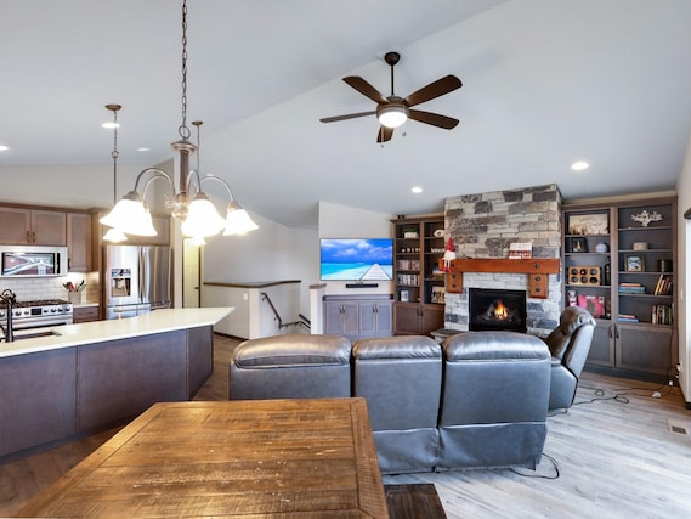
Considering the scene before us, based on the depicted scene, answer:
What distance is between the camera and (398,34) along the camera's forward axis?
260cm

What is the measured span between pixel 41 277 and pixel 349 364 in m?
4.89

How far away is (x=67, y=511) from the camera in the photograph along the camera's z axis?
921 mm

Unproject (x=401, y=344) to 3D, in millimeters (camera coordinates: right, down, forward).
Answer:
(357, 538, 2247)

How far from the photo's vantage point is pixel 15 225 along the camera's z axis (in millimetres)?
4621

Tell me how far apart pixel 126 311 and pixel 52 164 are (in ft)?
7.21

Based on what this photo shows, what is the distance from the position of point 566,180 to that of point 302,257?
240 inches

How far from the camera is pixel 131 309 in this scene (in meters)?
5.20

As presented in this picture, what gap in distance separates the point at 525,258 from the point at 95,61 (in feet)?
16.5

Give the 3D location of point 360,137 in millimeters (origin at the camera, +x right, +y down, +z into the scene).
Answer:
(190, -1515, 4457)

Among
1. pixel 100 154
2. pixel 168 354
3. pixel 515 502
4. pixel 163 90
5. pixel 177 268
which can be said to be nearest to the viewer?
pixel 515 502

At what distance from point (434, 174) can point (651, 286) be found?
3.23 meters

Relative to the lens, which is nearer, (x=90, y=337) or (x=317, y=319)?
(x=90, y=337)

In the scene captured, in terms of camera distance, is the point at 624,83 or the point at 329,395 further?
the point at 624,83

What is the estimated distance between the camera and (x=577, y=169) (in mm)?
4266

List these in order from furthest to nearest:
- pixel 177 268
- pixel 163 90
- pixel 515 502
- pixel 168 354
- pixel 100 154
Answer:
pixel 177 268
pixel 100 154
pixel 168 354
pixel 163 90
pixel 515 502

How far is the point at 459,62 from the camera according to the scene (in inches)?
118

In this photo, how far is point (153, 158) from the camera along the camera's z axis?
17.5 ft

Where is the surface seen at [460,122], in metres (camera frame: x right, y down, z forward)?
(1.24, -1.47, 3.79)

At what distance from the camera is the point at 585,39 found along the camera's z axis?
2589 mm

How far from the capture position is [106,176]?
5506mm

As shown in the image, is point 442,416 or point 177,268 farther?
point 177,268

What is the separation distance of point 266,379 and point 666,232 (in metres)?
5.34
